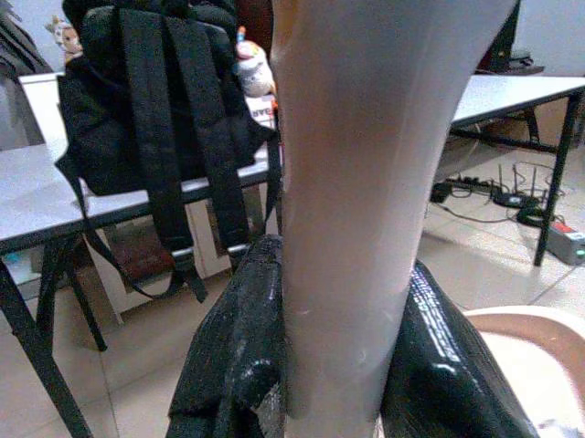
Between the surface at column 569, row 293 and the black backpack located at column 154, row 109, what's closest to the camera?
the black backpack located at column 154, row 109
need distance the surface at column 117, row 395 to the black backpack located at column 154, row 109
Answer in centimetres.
84.8 cm
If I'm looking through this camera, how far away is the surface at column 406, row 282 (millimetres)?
61 mm
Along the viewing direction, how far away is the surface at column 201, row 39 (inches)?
17.3 in
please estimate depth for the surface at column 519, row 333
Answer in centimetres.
48.4 cm
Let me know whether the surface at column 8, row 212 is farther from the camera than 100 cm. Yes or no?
no
